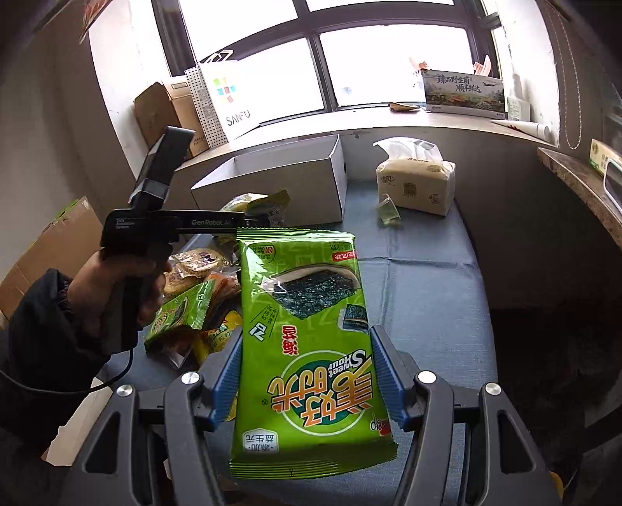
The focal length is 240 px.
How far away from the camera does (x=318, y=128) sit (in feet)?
1.86

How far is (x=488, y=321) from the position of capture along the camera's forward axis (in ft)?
0.68

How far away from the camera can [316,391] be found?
97mm

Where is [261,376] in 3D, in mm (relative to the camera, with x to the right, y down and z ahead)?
(-20, 48, 99)

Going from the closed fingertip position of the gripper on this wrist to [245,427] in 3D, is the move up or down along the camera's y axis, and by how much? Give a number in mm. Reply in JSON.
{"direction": "down", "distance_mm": 31}

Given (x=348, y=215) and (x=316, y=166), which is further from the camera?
(x=348, y=215)

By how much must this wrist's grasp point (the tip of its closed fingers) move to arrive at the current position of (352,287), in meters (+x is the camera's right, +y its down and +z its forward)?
(0.024, -0.027, -0.001)

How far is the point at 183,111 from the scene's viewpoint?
0.72 meters

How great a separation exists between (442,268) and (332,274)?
0.729ft

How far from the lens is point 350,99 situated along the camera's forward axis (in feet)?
2.86

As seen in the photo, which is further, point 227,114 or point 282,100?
point 282,100

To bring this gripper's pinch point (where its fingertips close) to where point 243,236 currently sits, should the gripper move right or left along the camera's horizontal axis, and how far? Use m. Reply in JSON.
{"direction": "left", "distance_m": 0.041}

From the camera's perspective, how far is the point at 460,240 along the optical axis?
0.31 metres

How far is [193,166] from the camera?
0.68 m

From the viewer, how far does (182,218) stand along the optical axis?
173mm

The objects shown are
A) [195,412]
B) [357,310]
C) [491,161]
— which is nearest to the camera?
[195,412]

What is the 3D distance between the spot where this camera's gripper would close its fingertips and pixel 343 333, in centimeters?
2.4

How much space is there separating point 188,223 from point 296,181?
0.803ft

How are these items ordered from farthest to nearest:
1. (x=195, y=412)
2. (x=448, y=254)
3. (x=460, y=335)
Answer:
(x=448, y=254)
(x=460, y=335)
(x=195, y=412)

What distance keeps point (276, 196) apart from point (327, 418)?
21.6 cm

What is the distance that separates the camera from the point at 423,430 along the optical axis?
0.159 feet

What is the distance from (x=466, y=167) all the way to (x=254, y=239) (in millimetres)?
537

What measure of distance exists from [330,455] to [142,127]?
1.22m

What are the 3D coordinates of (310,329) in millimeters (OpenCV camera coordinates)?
(2, 29, 115)

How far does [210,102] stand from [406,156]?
0.83 metres

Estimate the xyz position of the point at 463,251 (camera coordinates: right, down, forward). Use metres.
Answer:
(0.228, -0.026, 0.293)

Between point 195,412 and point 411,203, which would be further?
point 411,203
